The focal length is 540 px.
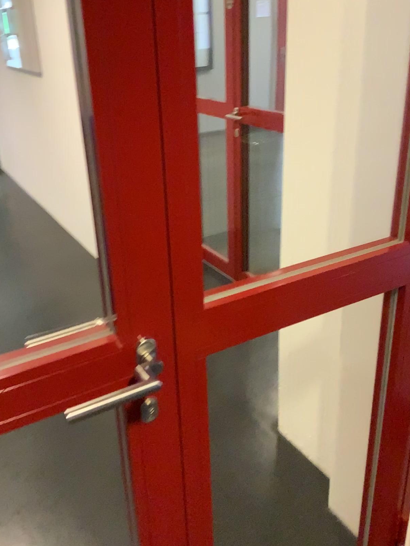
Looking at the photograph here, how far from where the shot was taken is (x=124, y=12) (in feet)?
2.14

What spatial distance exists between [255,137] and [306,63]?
1.54 m

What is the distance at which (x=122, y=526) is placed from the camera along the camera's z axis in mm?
1845

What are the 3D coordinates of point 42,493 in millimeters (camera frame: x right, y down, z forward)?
(-580, 787, 1979)

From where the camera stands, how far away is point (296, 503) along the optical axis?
1890 mm

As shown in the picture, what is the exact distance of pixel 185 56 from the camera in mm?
706

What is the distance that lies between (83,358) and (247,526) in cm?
126

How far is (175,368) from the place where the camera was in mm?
899

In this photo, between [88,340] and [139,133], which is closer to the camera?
[139,133]

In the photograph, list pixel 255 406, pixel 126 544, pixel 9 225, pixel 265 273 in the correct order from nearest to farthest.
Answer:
1. pixel 265 273
2. pixel 126 544
3. pixel 255 406
4. pixel 9 225

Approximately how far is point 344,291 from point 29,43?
12.3 feet

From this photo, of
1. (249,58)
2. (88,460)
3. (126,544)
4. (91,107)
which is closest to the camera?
(91,107)

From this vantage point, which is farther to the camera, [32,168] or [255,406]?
[32,168]

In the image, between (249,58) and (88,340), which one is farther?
(249,58)

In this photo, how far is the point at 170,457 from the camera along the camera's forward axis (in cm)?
97

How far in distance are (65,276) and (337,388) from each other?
2.30m

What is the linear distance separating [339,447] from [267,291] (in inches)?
39.1

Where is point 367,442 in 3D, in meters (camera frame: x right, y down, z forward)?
(0.43, 0.44, 1.45)

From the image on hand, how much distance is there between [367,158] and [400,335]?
448 millimetres

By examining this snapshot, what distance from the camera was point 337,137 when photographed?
4.73ft

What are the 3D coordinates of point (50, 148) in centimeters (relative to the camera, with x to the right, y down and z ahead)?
(-119, -96, 415)

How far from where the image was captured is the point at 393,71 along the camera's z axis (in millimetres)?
1219

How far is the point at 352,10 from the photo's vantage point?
4.30ft
